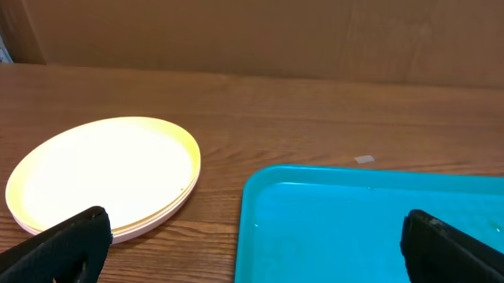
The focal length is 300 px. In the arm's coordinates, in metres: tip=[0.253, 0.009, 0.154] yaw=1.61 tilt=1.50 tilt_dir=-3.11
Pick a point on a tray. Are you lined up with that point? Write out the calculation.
Tray: at (348, 199)
Going straight down, the gripper lands: below the image
Offset right in the image ~ 0.112 m
Offset up in the image ~ 0.174 m
Image right, in the arm's axes = (cos(yaw), sin(yaw)) = (cos(1.61), sin(1.61)) = (-0.039, 0.999)
Image up, in the arm's axes = (-sin(yaw), cos(yaw)) = (-0.999, -0.039)
Move = offset right * image right + offset up * image up = 0.112 * (-0.039, 0.999) + 0.174 * (-0.999, -0.039) = (-0.178, 0.105) m
New position = tip + move = (0.253, 0.009) + (-0.178, 0.105) = (0.075, 0.114) m
Distance to move = sqrt((-0.178)**2 + 0.105**2) = 0.207 m
Lined up (within 0.02 m)? 0.207 >= 0.02, so no
